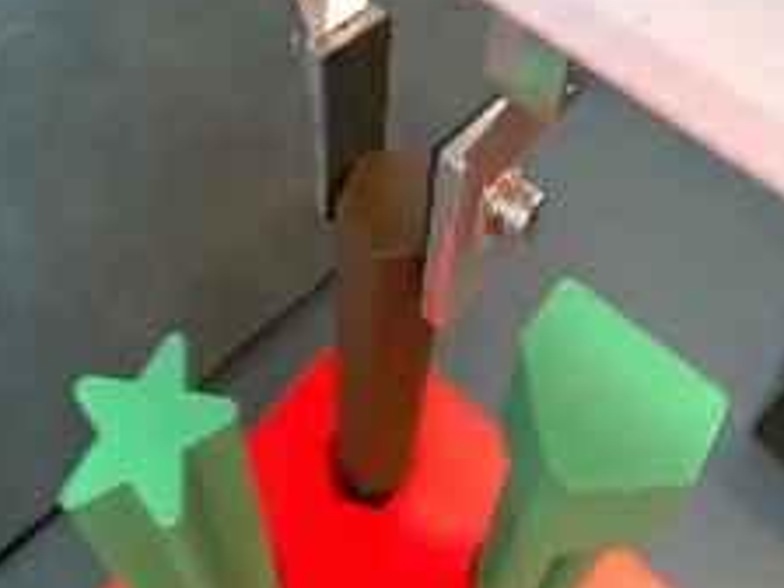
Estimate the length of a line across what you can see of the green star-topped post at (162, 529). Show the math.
Physical size: about 3.6 cm
Edges: (97, 546), (256, 506)
Apparent size = sqrt((256 - 97)^2 + (546 - 506)^2) = 164 px
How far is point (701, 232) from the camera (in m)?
0.360
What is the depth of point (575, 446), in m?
0.110
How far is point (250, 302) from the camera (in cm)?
30.4
